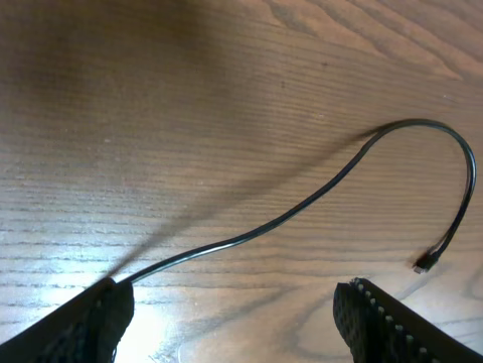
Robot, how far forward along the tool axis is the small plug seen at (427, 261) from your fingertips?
Approx. 17.3 centimeters.
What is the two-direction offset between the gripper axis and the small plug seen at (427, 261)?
Right: 18.2 centimeters, down: 13.1 centimeters.
